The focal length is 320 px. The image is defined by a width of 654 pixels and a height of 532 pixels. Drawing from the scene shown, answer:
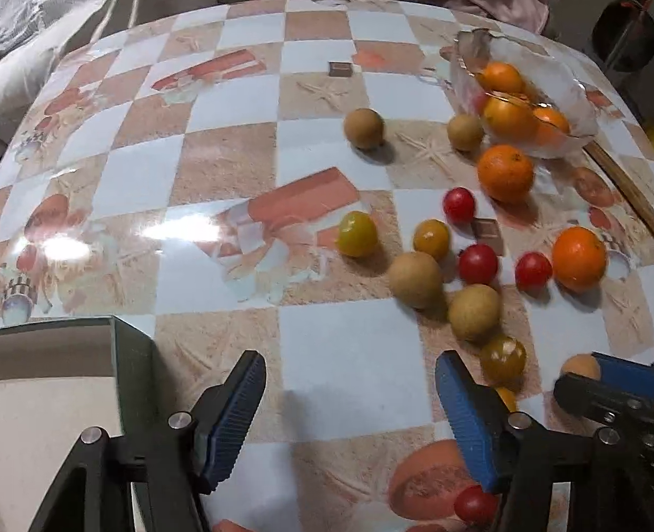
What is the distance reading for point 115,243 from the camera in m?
0.166

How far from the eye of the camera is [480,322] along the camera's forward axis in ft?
0.434

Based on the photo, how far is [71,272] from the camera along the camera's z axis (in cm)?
15.7

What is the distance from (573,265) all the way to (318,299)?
0.461ft

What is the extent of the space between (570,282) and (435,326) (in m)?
0.087

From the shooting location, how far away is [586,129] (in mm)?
169

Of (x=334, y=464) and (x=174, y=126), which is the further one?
(x=174, y=126)

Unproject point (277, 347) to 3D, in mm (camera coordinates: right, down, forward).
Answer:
(-23, 38, 146)

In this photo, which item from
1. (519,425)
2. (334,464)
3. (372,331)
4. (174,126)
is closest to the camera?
(519,425)

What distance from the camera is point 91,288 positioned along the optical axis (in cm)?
15.4

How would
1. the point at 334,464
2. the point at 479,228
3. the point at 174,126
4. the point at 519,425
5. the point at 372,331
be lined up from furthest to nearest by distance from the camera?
the point at 174,126 → the point at 479,228 → the point at 372,331 → the point at 334,464 → the point at 519,425

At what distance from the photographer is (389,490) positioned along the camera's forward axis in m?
0.119

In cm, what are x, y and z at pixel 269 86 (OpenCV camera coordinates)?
(-4.6, -13.8, 22.1)

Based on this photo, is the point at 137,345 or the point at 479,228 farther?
the point at 479,228

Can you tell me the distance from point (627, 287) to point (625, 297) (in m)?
0.010

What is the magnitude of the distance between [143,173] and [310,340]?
0.508 ft

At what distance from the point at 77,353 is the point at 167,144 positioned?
14.7 cm

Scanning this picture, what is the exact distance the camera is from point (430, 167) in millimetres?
191

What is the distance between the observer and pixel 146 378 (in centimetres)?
12.9

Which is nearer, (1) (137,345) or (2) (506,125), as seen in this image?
(1) (137,345)

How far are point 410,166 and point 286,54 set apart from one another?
6.38 inches

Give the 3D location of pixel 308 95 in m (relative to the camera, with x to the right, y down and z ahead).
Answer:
(-0.015, -0.125, 0.216)

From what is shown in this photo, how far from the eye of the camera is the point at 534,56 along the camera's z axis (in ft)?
0.650
